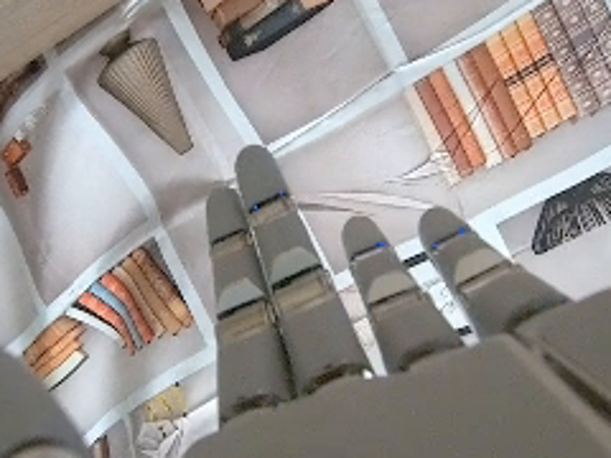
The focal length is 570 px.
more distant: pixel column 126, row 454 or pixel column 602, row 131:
pixel column 126, row 454
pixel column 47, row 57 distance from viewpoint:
61 centimetres
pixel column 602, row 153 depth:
57 centimetres
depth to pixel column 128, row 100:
61 centimetres
